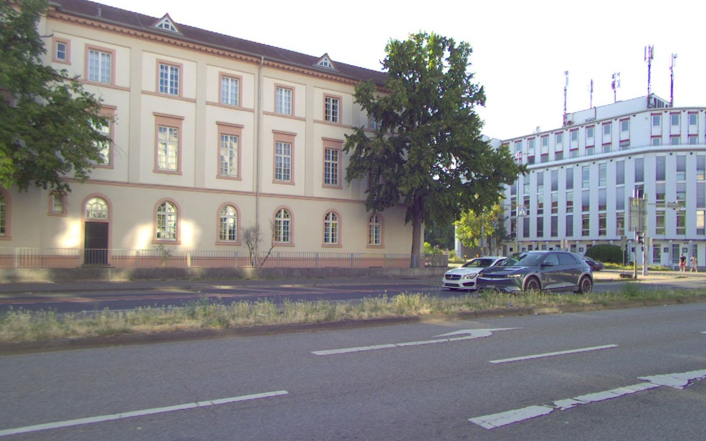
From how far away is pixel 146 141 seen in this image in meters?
24.9

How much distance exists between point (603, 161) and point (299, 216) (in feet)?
195

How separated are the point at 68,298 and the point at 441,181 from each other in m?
21.4

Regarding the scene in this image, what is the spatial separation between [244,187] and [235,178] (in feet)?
2.52

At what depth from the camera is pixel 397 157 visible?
101 ft

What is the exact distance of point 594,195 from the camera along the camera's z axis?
73.1 m

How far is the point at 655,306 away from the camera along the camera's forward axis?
1338 cm

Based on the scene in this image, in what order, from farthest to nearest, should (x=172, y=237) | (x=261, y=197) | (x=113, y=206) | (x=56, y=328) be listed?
(x=261, y=197), (x=172, y=237), (x=113, y=206), (x=56, y=328)

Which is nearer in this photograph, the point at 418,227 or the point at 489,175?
the point at 489,175

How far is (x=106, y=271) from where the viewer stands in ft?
64.6

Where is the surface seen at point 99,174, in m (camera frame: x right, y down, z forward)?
(-13.24, -2.33, 23.48)

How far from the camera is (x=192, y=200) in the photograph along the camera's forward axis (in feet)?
85.2

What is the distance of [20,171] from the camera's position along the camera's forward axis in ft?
64.4

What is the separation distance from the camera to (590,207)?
241ft

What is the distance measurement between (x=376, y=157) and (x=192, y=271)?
1333 centimetres

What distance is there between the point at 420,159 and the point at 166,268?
1436cm

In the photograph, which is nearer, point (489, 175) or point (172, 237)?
point (172, 237)

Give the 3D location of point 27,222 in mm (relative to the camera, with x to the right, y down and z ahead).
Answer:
(-15650, 50, 21228)

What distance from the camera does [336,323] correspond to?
338 inches

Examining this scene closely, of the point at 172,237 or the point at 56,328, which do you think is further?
the point at 172,237

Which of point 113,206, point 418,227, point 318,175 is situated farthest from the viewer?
point 418,227

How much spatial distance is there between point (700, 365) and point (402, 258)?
2772cm

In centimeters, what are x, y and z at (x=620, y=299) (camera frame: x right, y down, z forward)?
(768, 222, 1386)
